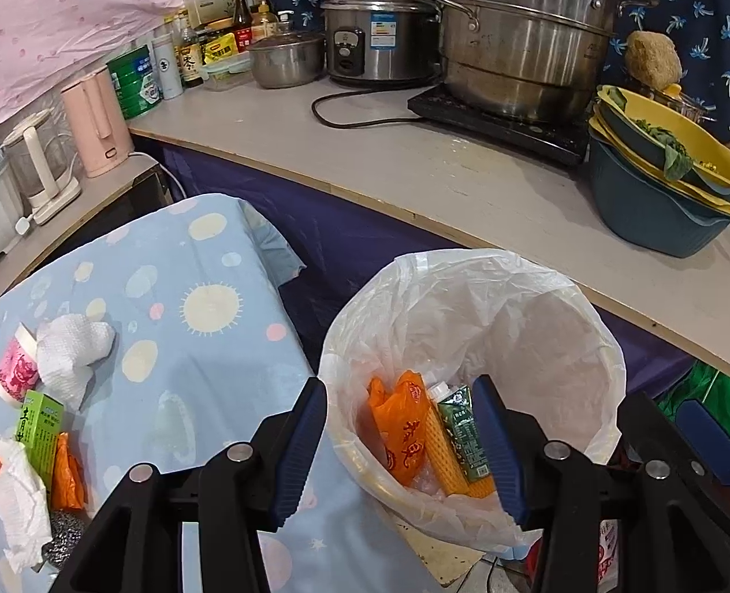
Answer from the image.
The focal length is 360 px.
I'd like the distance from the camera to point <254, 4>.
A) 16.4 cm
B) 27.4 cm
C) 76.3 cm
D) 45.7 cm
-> C
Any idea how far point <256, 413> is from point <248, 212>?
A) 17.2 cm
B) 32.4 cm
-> B
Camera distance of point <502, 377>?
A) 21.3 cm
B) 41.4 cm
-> B
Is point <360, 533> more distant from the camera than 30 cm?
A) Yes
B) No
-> B
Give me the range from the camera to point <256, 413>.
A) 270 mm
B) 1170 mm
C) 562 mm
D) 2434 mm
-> A
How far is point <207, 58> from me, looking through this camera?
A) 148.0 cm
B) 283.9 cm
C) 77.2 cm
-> C
